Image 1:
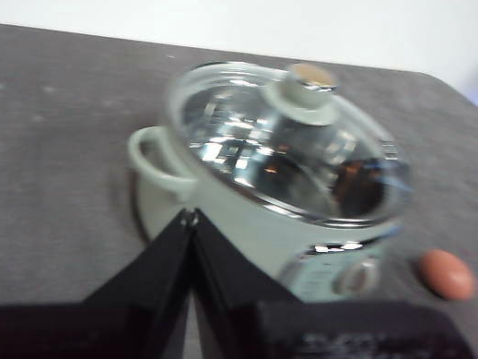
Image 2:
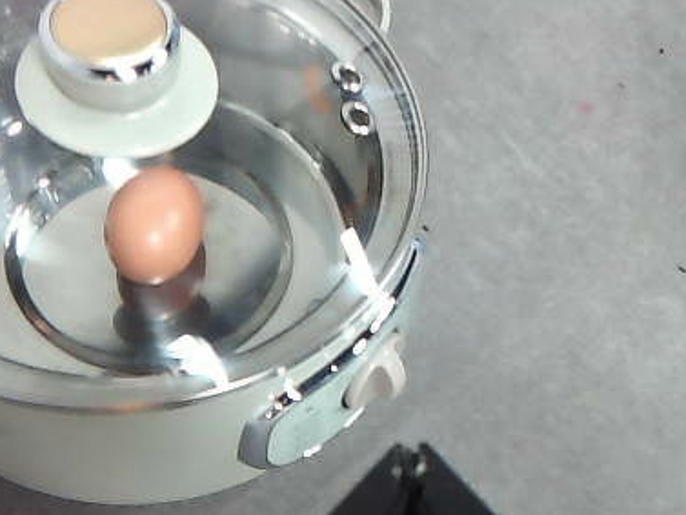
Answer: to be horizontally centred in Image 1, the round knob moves left.
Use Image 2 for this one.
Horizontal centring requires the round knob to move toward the right.
